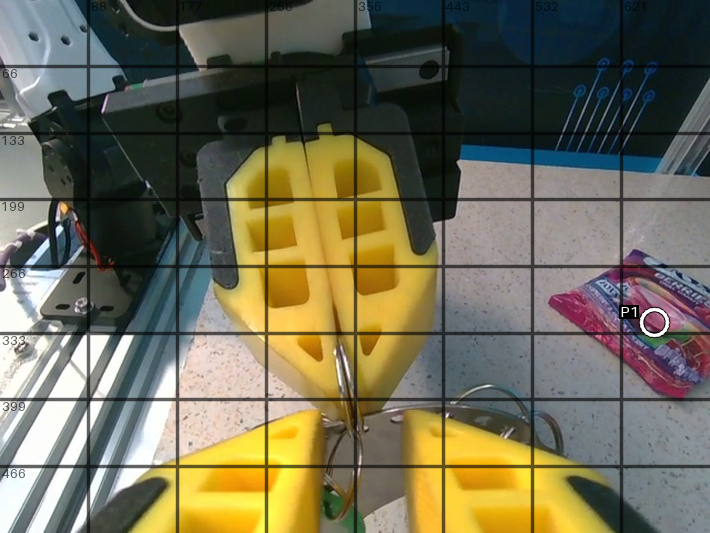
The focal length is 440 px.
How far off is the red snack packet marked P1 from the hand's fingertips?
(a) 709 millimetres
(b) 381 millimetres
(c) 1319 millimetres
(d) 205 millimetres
b
